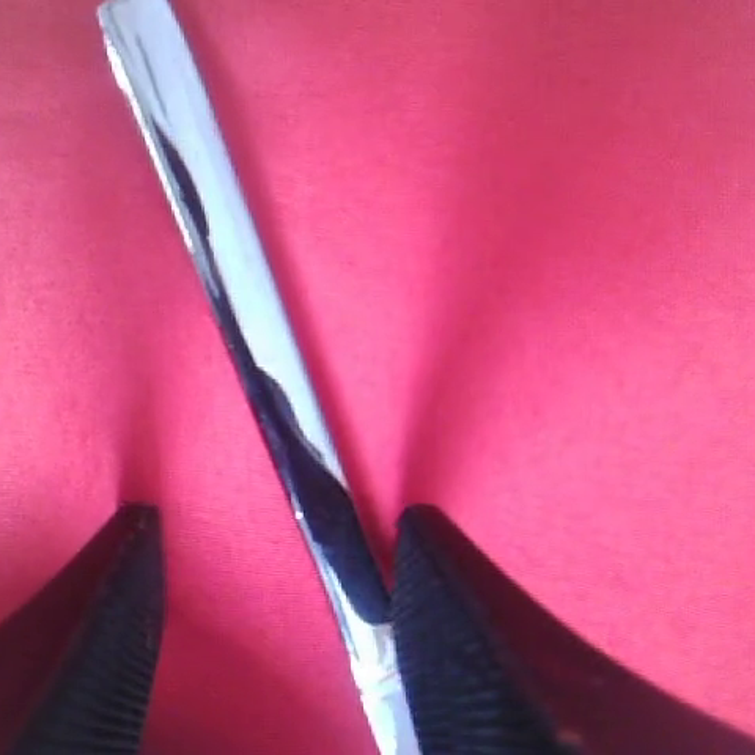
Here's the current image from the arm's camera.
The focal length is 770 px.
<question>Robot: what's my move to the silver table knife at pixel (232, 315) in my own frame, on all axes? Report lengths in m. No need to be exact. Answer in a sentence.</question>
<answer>That's 0.01 meters left, 0.04 meters up and 0.01 meters forward.</answer>
